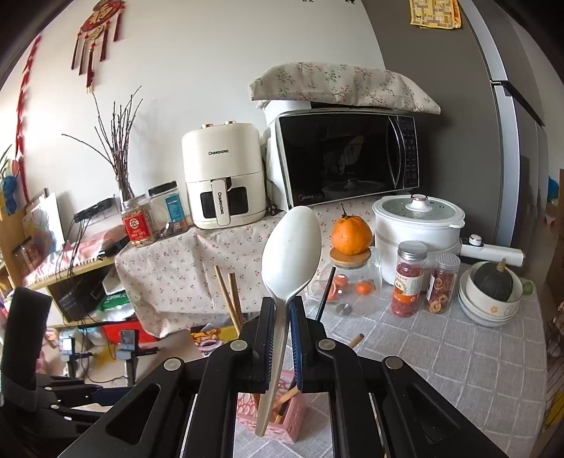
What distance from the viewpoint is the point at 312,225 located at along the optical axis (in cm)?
12.5

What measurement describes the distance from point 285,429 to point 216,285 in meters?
0.504

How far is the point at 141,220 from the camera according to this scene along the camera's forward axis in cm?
52.8

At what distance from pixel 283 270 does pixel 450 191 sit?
0.820m

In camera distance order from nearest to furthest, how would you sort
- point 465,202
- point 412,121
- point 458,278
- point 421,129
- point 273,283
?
point 273,283
point 458,278
point 412,121
point 465,202
point 421,129

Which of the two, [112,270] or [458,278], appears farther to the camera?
[112,270]

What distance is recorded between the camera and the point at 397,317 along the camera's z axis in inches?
15.19

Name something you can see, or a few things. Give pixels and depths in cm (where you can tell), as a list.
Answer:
- holder [279,419]
- squash [492,292]
- white spoon [293,254]: 11.7 cm
- white cooker [418,229]: 36.5 cm
- air fryer [224,176]: 53.2 cm

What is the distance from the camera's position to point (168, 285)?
593 mm

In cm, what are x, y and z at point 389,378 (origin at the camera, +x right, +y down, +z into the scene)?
(3.6, 4.4, 5.7)

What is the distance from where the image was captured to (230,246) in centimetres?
59.2

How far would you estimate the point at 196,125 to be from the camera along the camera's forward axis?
689 mm

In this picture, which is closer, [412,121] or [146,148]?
[412,121]

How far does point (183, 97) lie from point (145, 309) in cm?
79.1

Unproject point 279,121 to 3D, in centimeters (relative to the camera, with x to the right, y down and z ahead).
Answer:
(-1.1, -30.1, 45.6)

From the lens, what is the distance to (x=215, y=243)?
584 mm

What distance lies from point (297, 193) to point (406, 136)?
1.305ft

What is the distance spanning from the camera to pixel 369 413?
4.3 cm
